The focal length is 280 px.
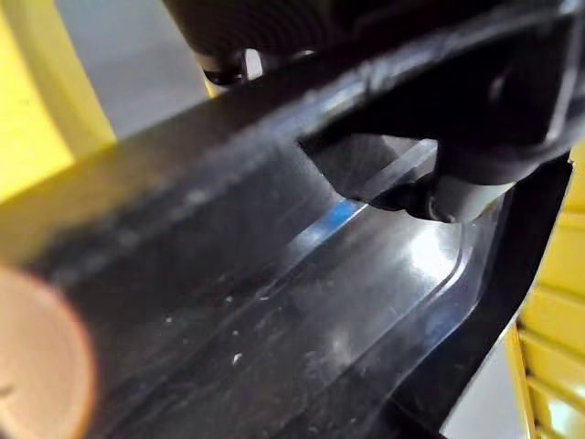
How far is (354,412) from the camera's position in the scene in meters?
0.15

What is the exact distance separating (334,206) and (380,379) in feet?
0.33

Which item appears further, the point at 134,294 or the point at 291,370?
the point at 291,370

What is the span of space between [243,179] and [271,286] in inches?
1.65

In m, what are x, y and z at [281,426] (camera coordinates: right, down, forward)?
(-0.008, 0.088, 0.132)

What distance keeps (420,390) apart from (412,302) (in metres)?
0.05

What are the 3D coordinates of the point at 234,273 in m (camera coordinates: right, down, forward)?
(-0.022, 0.013, 0.098)

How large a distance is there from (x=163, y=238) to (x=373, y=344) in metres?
0.11

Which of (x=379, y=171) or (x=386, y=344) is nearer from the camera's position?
(x=379, y=171)

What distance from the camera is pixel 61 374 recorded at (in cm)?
8.6

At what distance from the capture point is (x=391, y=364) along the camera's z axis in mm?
153

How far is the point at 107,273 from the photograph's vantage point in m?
0.08

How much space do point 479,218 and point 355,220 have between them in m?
0.09

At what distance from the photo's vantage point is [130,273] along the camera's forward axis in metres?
0.08

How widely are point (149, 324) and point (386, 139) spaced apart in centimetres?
10.2

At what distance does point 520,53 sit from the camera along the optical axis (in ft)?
0.12

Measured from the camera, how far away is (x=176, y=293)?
9.2cm

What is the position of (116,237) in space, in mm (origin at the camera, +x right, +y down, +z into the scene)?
(-45, 0, 70)

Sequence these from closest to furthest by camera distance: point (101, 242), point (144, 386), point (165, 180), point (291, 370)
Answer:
1. point (165, 180)
2. point (101, 242)
3. point (144, 386)
4. point (291, 370)

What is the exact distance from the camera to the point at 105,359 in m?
0.09

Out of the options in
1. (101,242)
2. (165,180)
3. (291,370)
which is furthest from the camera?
(291,370)

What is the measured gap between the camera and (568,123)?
0.133ft

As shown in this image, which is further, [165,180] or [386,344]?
[386,344]
